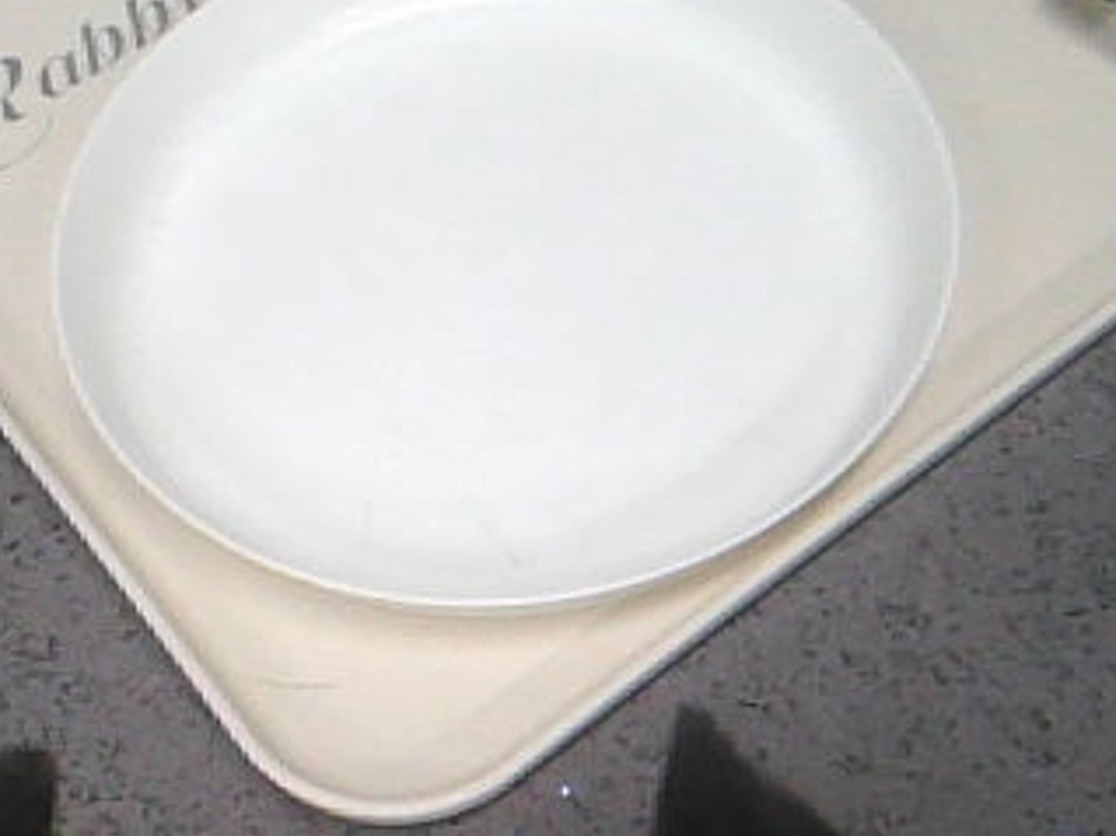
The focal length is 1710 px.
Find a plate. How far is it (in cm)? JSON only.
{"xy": [509, 250], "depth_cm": 36.4}
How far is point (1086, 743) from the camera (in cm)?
29.5
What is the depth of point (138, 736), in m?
0.32
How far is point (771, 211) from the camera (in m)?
0.36
